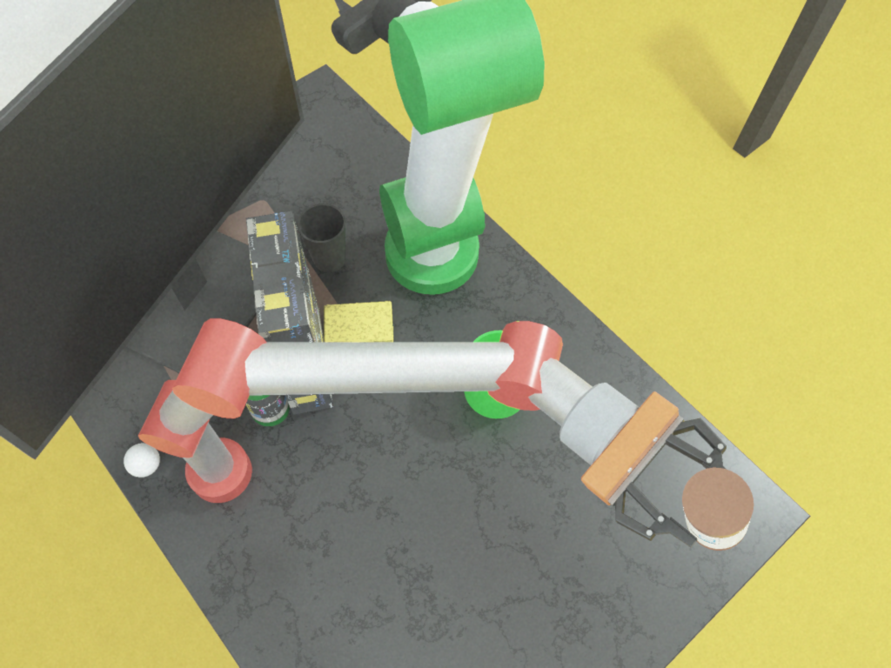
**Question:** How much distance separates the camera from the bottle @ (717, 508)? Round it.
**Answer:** 57 cm

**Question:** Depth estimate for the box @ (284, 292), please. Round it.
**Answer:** 86 cm

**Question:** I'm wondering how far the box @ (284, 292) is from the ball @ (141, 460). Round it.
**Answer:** 31 cm

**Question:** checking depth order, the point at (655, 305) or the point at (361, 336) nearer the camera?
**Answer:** the point at (361, 336)

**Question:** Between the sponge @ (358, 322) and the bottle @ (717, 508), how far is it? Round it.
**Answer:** 62 cm

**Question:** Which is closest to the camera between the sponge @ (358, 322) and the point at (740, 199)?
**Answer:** the sponge @ (358, 322)

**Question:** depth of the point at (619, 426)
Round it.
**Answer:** 66 cm

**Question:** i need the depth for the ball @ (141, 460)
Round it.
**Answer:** 97 cm

